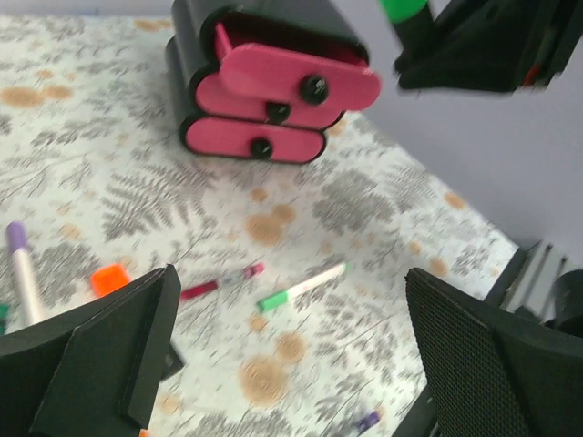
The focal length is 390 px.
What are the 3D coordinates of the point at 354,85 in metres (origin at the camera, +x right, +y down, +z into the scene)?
(0.066, -0.140, 0.410)

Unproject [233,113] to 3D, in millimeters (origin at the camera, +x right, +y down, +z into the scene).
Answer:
(-66, -120, 450)

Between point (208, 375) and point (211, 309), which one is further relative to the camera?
point (211, 309)

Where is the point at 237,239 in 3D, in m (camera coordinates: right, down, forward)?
(-0.058, 0.023, 0.424)

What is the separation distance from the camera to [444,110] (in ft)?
2.318

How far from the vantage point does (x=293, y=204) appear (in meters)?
0.497

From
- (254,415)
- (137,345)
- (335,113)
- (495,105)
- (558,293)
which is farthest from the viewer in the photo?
(495,105)

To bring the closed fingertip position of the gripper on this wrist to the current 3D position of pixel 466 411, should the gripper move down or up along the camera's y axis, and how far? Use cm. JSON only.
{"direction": "down", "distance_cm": 2.7}

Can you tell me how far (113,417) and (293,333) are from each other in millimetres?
286

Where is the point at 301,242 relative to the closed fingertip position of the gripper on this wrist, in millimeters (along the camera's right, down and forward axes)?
(13, 8, 307)

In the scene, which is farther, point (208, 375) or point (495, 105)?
point (495, 105)

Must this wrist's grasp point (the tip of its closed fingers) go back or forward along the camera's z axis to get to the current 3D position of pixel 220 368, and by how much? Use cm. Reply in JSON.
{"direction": "forward", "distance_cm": 17.6}

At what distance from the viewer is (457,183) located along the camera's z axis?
2.402 ft

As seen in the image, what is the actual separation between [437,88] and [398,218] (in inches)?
11.55

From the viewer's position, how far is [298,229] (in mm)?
468

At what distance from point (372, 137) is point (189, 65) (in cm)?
37.2

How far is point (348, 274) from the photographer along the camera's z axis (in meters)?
0.450

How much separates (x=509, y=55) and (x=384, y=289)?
279 mm

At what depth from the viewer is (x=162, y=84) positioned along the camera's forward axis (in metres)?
0.566

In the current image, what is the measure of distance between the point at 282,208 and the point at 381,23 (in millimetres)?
463

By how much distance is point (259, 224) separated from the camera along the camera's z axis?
0.450 metres

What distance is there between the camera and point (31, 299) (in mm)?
296

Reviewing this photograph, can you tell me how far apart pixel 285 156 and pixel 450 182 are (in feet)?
1.230

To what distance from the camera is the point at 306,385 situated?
0.342 meters

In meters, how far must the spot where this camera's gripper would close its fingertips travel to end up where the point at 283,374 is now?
0.225

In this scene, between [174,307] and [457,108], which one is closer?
[174,307]

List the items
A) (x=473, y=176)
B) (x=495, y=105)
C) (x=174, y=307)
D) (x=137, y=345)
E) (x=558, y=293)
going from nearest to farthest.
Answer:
(x=137, y=345) < (x=174, y=307) < (x=558, y=293) < (x=495, y=105) < (x=473, y=176)
